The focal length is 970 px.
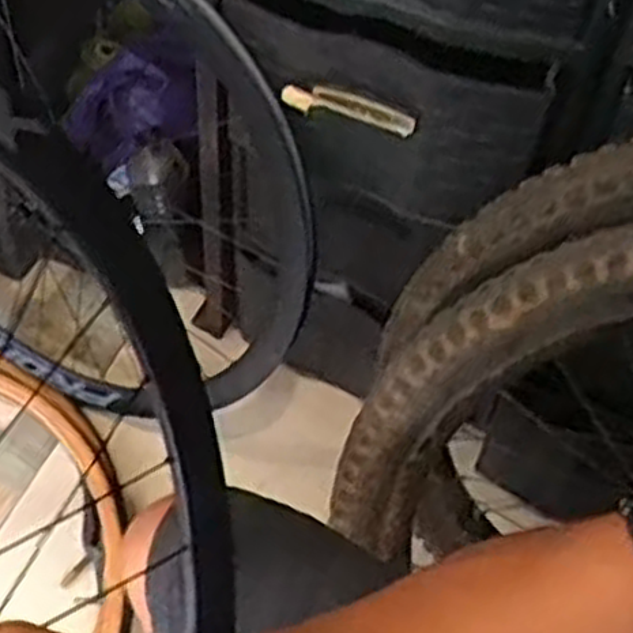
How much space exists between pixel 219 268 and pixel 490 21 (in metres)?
0.484

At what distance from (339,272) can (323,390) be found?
0.753 ft

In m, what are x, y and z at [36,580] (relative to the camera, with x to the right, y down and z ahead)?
(-0.326, 0.306, 1.128)

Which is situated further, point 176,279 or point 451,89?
point 176,279

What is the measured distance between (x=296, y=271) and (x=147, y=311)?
0.462 metres

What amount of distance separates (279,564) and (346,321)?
0.566 meters

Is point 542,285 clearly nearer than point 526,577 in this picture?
No

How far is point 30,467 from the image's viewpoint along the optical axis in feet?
3.917

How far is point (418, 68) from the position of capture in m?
0.791

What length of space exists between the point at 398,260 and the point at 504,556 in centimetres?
68.8

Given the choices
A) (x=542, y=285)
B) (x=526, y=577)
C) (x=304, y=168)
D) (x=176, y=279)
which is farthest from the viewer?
(x=176, y=279)

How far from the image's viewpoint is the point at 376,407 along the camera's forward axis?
2.671 feet

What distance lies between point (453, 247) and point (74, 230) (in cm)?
38.9

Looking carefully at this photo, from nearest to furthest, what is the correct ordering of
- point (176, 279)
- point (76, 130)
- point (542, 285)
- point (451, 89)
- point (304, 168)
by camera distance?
1. point (542, 285)
2. point (451, 89)
3. point (304, 168)
4. point (76, 130)
5. point (176, 279)

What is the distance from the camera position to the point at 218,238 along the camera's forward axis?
1.119m

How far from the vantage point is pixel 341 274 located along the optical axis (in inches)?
44.41

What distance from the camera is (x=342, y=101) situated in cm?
84.3

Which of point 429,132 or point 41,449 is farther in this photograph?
point 41,449

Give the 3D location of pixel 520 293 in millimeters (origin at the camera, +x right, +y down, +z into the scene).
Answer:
(148, -18, 727)

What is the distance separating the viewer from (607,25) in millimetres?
757

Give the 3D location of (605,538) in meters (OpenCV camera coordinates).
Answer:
(0.117, 0.090, 0.420)

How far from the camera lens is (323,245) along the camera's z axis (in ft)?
3.634

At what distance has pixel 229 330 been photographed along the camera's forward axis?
51.39 inches
